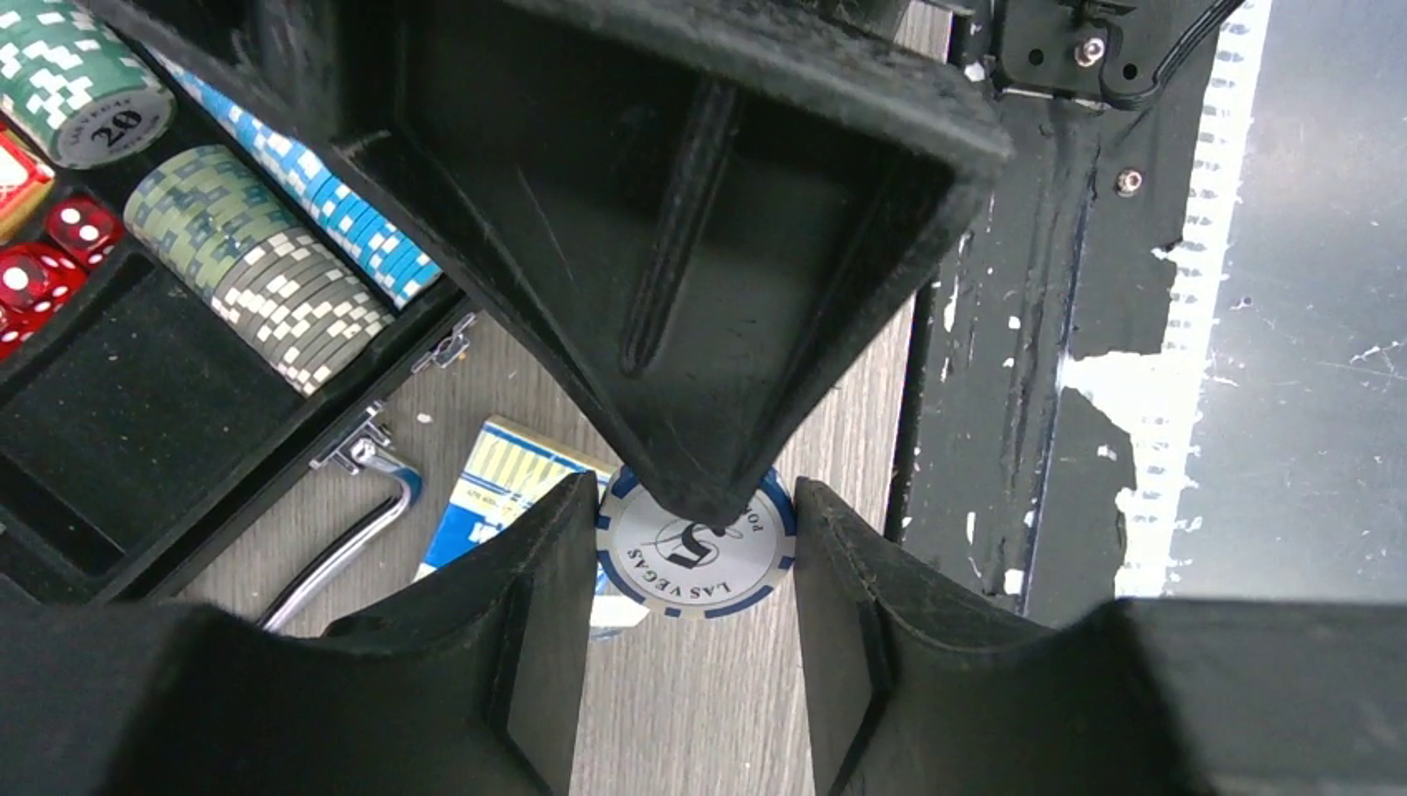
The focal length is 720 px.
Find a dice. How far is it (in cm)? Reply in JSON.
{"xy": [80, 224], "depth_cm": 22.8}
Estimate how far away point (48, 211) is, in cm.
22.7
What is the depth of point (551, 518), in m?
0.113
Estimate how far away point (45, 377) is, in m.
0.250
